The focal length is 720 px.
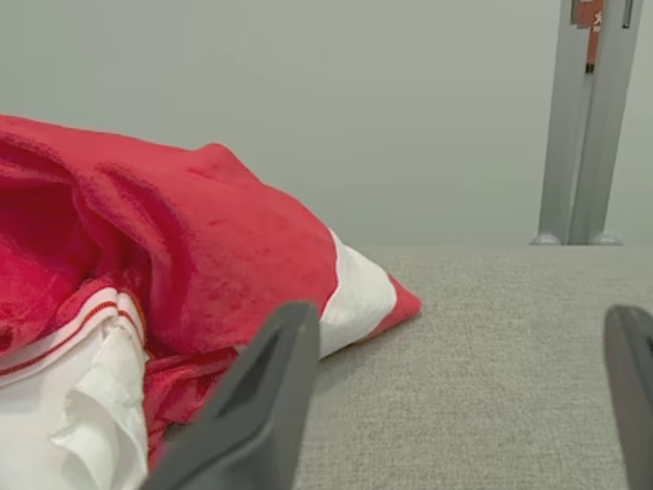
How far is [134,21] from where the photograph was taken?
725mm

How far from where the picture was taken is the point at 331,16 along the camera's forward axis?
0.71 metres

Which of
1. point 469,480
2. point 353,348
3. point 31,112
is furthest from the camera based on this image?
point 31,112

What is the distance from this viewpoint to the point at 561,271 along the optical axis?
429 millimetres

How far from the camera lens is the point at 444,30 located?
0.70m

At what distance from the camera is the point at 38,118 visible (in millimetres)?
772

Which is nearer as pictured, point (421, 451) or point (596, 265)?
point (421, 451)

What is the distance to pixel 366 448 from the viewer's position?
0.29 m

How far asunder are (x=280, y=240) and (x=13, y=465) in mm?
130

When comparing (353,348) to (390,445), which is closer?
(390,445)

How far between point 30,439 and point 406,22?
561 millimetres

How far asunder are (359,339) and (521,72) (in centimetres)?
46.0

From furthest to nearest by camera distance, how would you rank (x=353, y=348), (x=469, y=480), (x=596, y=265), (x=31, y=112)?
(x=31, y=112), (x=596, y=265), (x=353, y=348), (x=469, y=480)

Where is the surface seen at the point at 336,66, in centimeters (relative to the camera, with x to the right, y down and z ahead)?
(1.3, -17.6, 72.6)

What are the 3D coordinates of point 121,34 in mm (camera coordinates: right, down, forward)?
(-191, -200, 732)

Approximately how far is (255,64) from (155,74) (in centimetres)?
9.9

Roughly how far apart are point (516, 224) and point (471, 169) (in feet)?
0.27

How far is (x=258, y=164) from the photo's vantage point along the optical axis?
77.4 centimetres

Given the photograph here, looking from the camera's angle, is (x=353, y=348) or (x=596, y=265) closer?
(x=353, y=348)

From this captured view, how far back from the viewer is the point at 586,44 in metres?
0.70

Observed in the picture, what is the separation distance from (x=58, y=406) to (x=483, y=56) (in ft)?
1.87

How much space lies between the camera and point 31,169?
0.900 feet

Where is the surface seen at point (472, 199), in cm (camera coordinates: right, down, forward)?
(16.1, -5.1, 77.0)
